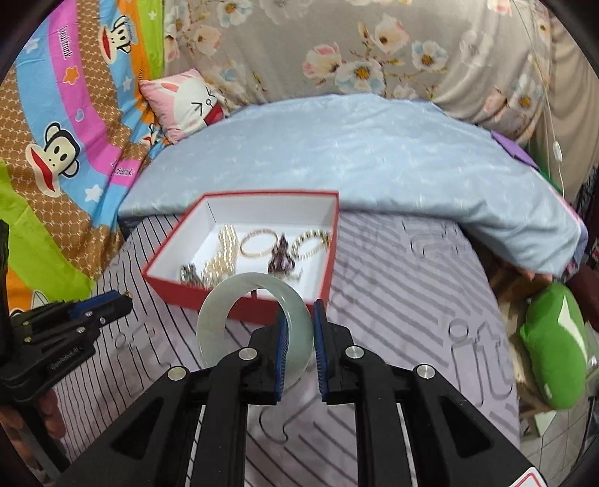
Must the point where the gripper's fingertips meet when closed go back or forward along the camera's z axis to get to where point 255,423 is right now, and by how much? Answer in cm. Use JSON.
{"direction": "forward", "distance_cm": 4.8}

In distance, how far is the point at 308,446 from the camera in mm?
157

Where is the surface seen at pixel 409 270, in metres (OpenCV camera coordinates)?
(0.142, 0.024, 0.280)

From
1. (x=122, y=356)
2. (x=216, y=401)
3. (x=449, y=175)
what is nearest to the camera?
(x=216, y=401)

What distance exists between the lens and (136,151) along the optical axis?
58.7 centimetres

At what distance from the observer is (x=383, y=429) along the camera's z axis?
4.2 cm

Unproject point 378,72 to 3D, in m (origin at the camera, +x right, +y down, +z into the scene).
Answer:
(0.341, -0.792, 0.751)

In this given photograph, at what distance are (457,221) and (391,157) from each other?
0.21 meters

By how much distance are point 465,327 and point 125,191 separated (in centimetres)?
78.1

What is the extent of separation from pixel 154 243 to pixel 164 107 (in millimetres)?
710

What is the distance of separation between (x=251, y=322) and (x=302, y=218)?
179 millimetres

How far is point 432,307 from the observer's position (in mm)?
235

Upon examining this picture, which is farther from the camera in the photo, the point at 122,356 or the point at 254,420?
the point at 122,356

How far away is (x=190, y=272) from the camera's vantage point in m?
0.31

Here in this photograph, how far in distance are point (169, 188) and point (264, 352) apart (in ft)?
1.74

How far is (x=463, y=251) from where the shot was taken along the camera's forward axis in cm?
29.1

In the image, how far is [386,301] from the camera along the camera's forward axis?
25.4cm

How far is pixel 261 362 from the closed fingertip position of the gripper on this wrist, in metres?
0.06

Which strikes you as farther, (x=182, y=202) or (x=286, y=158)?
(x=286, y=158)

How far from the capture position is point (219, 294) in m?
0.13

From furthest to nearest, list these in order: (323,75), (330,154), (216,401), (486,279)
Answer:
1. (323,75)
2. (330,154)
3. (486,279)
4. (216,401)

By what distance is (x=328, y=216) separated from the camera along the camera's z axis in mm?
346

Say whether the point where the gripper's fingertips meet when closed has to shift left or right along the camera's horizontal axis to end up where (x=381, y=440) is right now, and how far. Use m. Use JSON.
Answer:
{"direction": "right", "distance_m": 0.018}

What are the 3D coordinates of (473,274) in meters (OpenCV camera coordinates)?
(0.244, 0.031, 0.260)

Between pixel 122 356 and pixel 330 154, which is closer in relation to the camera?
pixel 122 356

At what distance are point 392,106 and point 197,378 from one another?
1.06 metres

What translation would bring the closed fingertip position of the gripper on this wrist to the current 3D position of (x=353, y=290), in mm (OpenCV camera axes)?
(62, 10, 143)
